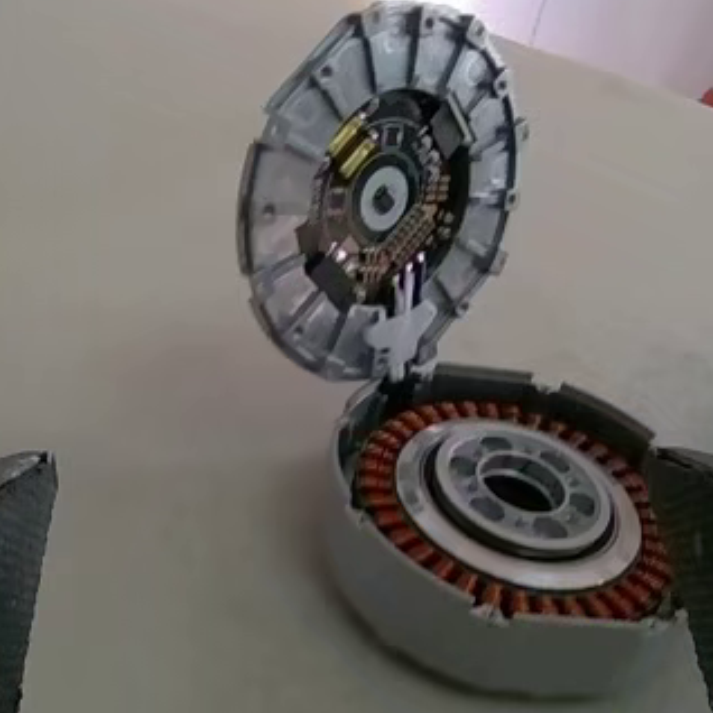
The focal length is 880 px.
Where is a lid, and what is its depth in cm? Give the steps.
Position in the image: (380, 171)
Edge pixels: (350, 377), (408, 2)
Size in pixels = √((408 − 350)² + (377 − 2)²) = 379 px
Physical size ≈ 8.5 cm
Depth = focal length × physical size ÷ size in pixels = 880 × 8.5 ÷ 379 = 19.7 cm
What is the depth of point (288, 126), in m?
0.177
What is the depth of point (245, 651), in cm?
18.7
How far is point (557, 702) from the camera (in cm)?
18.8
